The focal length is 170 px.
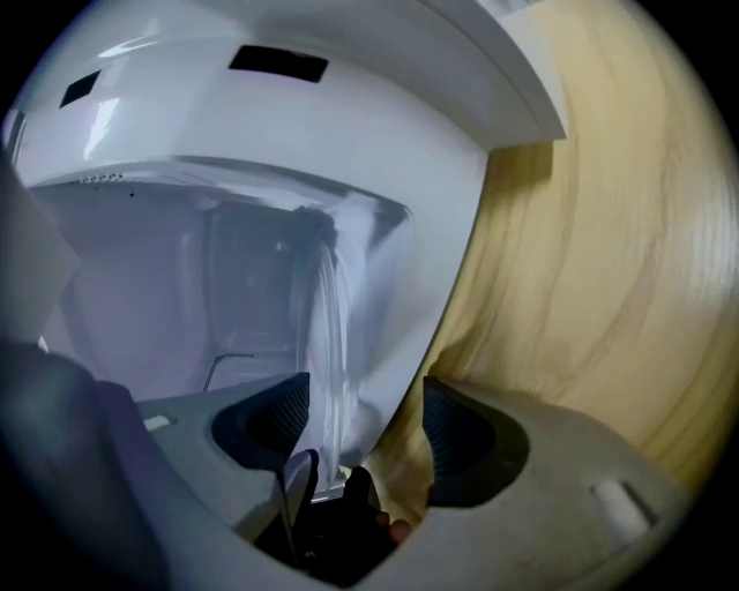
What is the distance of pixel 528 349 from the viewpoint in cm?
5.1
